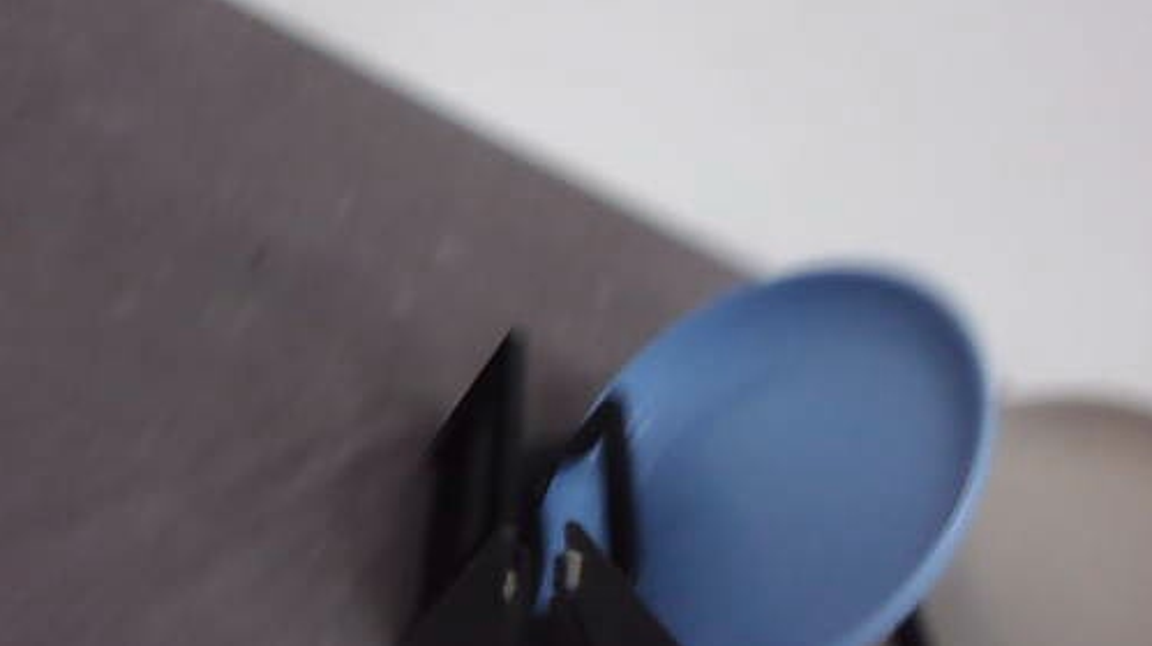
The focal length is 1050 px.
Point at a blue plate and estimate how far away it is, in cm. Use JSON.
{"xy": [811, 418], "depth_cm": 42.6}
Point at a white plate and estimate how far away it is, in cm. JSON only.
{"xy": [1088, 614], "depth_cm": 44.7}
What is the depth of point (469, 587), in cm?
10.8
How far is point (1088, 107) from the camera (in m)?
0.74
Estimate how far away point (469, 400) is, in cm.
46.0
